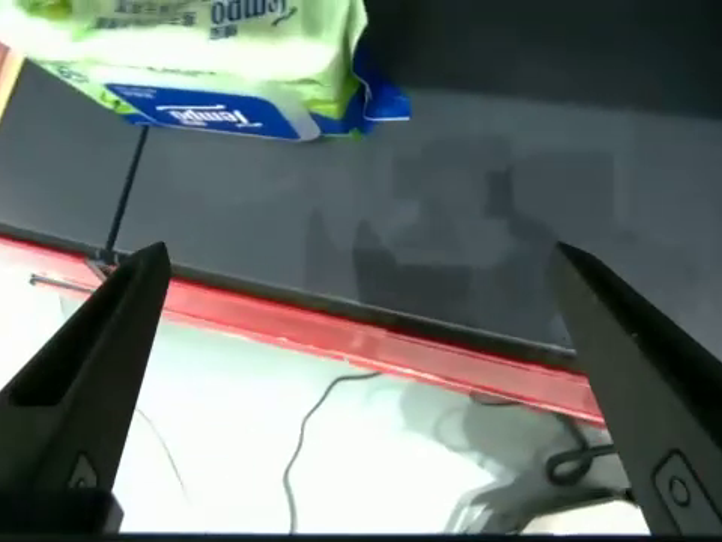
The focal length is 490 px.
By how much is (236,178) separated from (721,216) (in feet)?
0.85

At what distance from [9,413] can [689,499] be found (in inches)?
4.26

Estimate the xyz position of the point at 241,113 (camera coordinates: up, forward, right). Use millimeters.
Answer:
(83, 256, -63)

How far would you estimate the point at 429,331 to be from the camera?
26.6 centimetres

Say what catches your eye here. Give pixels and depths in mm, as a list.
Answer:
- wipes pack [220, 60]: 217 mm

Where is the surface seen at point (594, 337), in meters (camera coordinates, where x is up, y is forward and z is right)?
(-0.014, 0.108, 0.050)

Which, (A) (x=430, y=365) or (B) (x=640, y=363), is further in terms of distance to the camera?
(A) (x=430, y=365)

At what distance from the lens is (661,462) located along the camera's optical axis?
0.285 ft

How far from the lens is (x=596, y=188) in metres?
0.26

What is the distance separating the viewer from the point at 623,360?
97 mm

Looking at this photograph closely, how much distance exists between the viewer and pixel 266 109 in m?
0.24

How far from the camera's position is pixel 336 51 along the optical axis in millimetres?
201

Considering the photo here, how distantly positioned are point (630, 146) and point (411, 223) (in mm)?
119

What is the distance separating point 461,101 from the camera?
0.941 feet

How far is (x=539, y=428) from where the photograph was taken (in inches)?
39.26

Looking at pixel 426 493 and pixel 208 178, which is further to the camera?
pixel 426 493

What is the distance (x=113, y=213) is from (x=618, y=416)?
309mm
